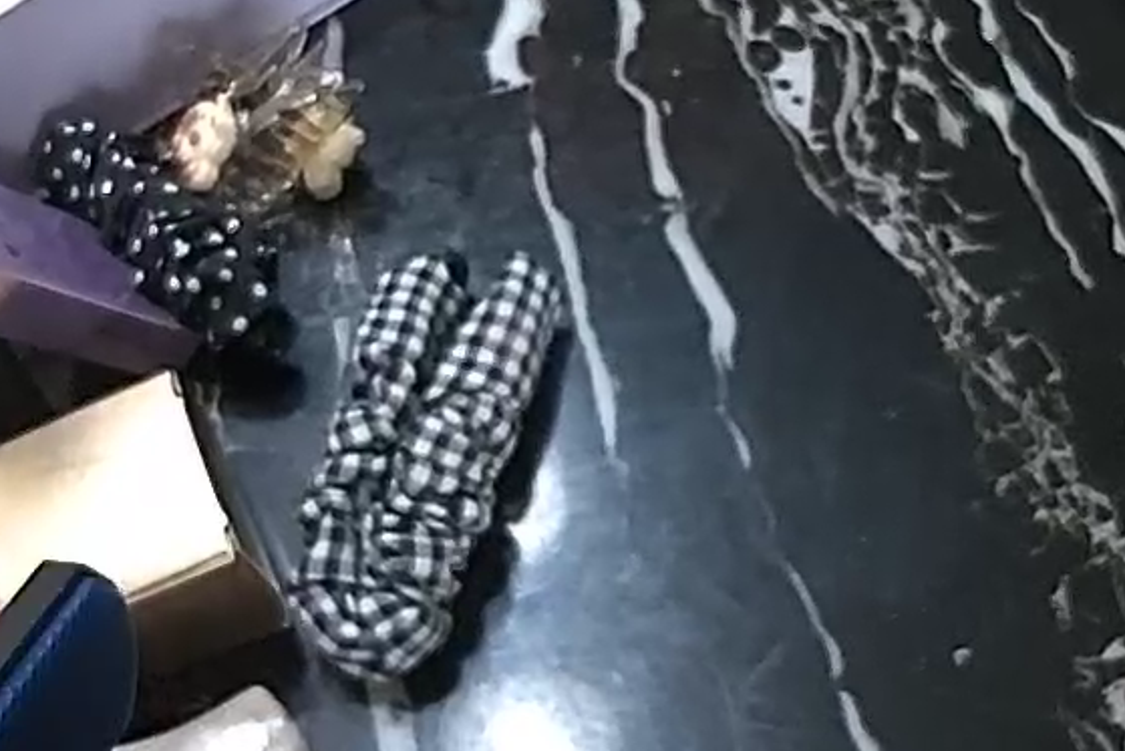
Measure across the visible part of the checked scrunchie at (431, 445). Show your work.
True size: about 3.6 cm
Edges: (324, 437), (504, 497)
Size in the image = sqrt((504 - 324)^2 + (497 - 437)^2) = 190 px
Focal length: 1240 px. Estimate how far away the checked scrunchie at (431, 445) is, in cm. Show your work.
Distance = focal length * true size / size in the image = 1240 * 3.6 / 190 = 23.5 cm
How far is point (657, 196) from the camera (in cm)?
30.7
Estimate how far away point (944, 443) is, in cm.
25.5
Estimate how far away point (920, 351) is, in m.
0.272
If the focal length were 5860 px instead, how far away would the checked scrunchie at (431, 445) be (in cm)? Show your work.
Distance = focal length * true size / size in the image = 5860 * 3.6 / 190 = 111.0 cm
